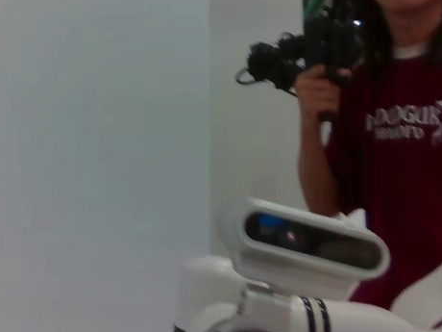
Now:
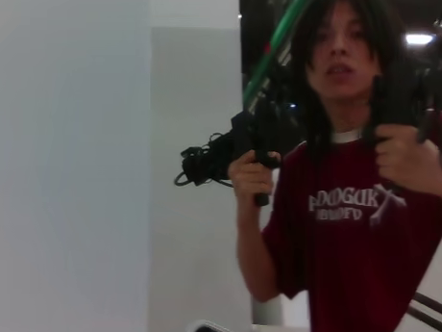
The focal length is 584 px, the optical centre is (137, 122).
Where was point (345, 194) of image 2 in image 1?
[406, 113]
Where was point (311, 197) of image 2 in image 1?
[369, 116]
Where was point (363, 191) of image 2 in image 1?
[424, 109]
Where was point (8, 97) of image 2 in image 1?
[68, 23]
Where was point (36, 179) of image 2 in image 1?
[98, 103]
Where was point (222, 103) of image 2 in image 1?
[281, 22]
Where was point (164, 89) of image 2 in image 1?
[221, 10]
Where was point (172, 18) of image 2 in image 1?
out of view
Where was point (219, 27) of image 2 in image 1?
out of view
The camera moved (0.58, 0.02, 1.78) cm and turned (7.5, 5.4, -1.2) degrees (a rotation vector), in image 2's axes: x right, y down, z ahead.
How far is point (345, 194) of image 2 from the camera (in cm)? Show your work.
Match in image 1: (406, 113)
Lens distortion: small
Corrected for the turn = (406, 113) rotated by (-7.5, -5.4, 1.2) degrees = (343, 194)
Disparity in x = 343 - 345 = -2 px, too small to triangulate
Depth ≈ 110.0 cm
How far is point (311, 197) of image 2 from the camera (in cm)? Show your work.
Match in image 1: (369, 116)
Lens distortion: small
Corrected for the turn = (369, 116) rotated by (-7.5, -5.4, 1.2) degrees = (308, 196)
Disparity in x = 308 - 311 = -3 px, too small to triangulate
Depth ≈ 115.6 cm
